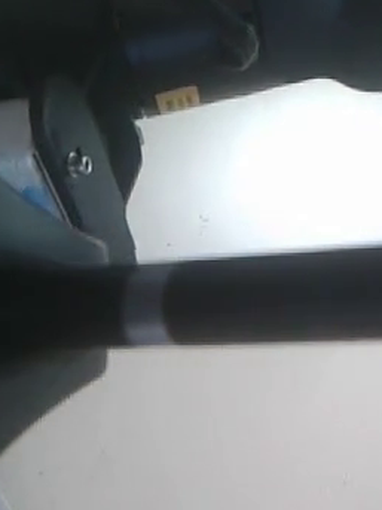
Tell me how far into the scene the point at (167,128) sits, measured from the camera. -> 0.507 m
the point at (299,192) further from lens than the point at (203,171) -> yes
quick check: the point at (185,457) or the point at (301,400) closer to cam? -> the point at (185,457)
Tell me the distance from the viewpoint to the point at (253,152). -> 0.591 m
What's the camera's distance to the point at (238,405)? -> 0.521 m
